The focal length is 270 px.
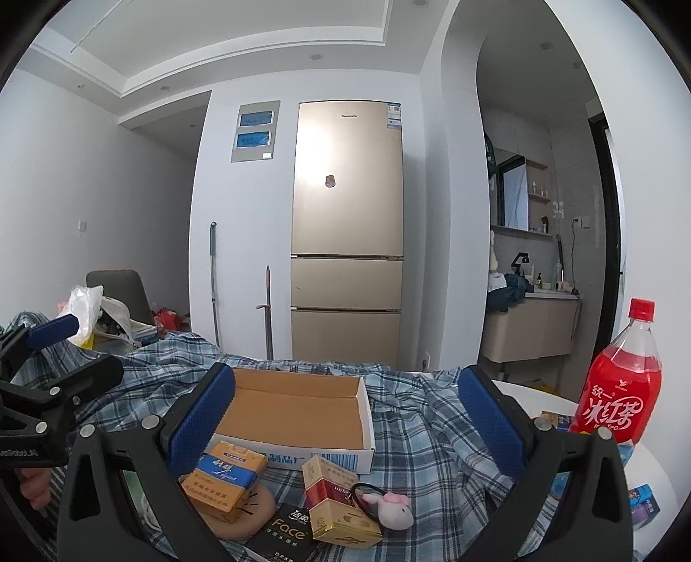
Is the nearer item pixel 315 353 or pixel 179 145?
pixel 315 353

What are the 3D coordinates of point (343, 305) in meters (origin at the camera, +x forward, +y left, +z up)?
(1.243, 0.003, -0.079)

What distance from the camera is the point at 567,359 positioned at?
1.480 metres

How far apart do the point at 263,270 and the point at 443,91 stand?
163.0 cm

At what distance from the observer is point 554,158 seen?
1524 millimetres

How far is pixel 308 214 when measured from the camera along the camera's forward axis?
3.926 ft

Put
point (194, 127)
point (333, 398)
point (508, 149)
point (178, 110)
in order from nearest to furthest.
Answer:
point (333, 398) → point (508, 149) → point (178, 110) → point (194, 127)

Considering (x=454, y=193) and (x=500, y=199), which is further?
(x=500, y=199)

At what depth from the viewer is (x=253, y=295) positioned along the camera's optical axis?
1.760m

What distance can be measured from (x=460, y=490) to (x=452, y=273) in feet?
3.984

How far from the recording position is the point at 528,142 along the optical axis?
154.5 cm

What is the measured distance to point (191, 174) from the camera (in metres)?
3.188

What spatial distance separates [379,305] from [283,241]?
837 mm

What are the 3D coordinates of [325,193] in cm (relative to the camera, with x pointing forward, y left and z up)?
(118.2, 8.9, 44.0)

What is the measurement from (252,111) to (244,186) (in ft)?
2.064

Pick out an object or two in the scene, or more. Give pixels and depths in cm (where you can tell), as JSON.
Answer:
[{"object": "orange-and-blue pack", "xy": [227, 474], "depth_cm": 18.1}, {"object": "red drink bottle", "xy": [618, 381]}, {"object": "blue plaid shirt", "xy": [432, 432], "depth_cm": 29.9}, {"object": "hair tie", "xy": [389, 508]}, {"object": "red-and-gold pack", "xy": [337, 502], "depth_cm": 16.0}, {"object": "empty shallow cardboard box", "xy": [298, 411], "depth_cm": 36.7}]

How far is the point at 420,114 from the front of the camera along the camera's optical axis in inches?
62.50

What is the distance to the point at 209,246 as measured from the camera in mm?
1727
